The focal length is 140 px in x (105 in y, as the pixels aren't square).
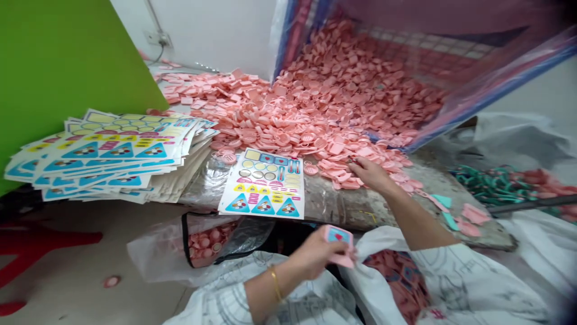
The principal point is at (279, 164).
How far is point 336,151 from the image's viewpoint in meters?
0.527

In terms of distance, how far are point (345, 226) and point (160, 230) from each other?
1.888 ft

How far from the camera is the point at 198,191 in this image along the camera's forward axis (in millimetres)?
393

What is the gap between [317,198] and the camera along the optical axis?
0.431 meters

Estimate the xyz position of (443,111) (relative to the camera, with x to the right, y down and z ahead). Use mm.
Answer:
(614, -264, 536)

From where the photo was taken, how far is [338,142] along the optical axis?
1.721 ft

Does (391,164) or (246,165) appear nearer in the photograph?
(246,165)

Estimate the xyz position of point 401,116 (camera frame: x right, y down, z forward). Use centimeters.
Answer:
(62.4, -32.9, 73.8)

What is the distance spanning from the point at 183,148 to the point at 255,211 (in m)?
0.275

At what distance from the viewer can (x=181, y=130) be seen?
41.5 centimetres

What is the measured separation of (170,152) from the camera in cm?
33.9

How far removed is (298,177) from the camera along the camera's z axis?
0.467 meters

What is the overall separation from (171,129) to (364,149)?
2.252 ft

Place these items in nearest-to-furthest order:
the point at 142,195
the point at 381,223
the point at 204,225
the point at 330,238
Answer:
1. the point at 330,238
2. the point at 142,195
3. the point at 381,223
4. the point at 204,225

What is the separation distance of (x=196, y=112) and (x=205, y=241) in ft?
2.510

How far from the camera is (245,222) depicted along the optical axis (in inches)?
18.88

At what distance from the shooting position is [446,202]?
19.57 inches

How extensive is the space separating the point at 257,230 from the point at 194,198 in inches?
9.23

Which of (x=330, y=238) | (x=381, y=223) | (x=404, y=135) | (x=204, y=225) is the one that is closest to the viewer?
(x=330, y=238)

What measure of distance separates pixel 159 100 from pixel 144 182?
49.9cm

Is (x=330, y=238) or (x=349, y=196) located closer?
(x=330, y=238)

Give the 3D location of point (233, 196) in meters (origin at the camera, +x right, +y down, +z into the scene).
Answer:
(-0.128, 0.114, 0.390)

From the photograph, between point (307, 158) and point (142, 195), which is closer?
point (142, 195)
